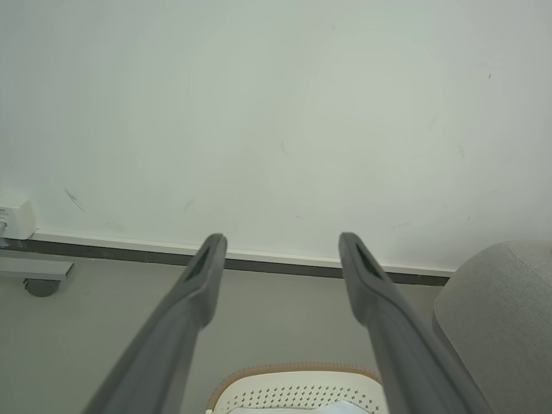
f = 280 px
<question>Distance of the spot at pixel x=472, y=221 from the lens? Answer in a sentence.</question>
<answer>Measured from the camera, the spot at pixel x=472, y=221 is 787 millimeters away.</answer>
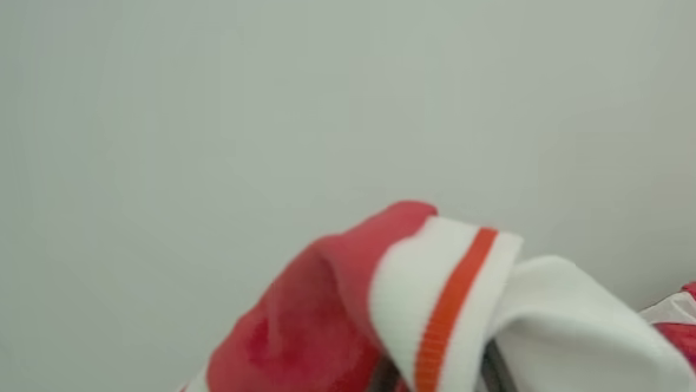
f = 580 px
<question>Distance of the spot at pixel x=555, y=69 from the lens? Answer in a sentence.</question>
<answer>Measured from the camera, the spot at pixel x=555, y=69 is 843 millimeters away.</answer>
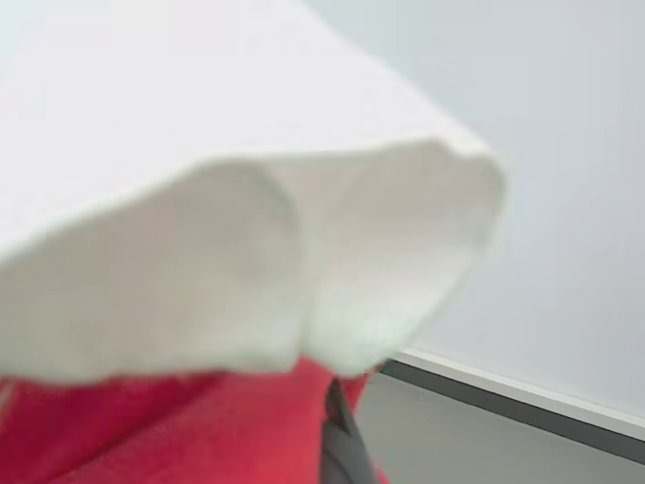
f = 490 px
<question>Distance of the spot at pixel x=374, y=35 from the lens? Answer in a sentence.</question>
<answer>Measured from the camera, the spot at pixel x=374, y=35 is 605 millimeters away.</answer>
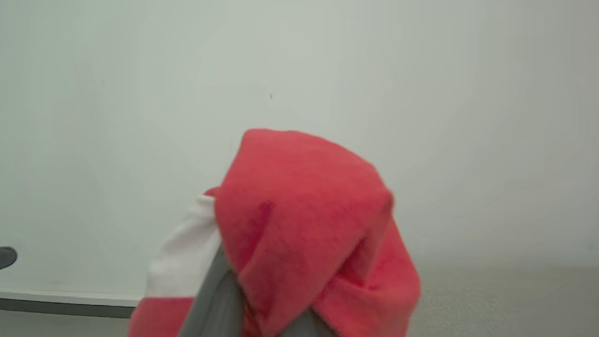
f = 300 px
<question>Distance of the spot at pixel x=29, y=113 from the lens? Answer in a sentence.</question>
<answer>Measured from the camera, the spot at pixel x=29, y=113 is 593 millimeters away.</answer>
